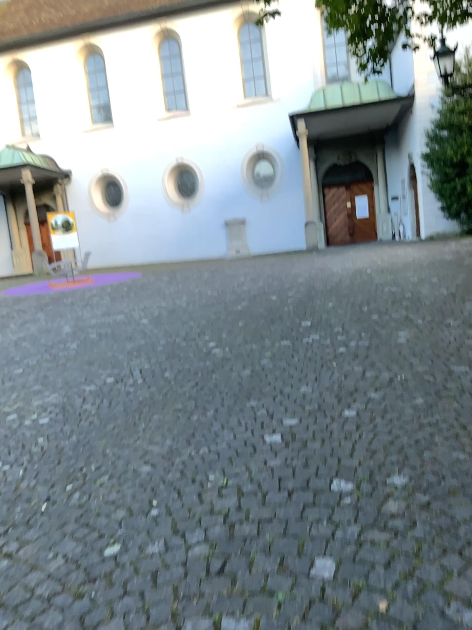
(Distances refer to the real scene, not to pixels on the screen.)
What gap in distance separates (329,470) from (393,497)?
40 cm

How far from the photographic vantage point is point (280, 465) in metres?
2.79

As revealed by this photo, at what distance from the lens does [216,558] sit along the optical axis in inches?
81.4

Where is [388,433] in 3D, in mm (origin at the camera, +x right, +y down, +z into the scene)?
(865, 704, 2969)

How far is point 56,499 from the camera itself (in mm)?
2740

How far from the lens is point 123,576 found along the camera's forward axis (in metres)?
2.04

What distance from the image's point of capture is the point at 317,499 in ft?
7.87

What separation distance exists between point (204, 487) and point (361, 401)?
1.37 meters

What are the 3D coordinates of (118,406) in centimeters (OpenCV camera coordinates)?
(-92, 77, 414)

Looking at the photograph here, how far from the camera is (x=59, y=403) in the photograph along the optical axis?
437cm

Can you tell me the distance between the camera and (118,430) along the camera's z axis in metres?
3.61

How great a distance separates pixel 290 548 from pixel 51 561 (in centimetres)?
100

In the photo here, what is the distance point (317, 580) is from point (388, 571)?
25cm

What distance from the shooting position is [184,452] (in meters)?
3.12

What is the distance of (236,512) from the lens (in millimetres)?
2389

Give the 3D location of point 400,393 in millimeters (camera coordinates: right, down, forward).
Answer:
(1118, 577, 3553)

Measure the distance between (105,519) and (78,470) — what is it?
2.16ft
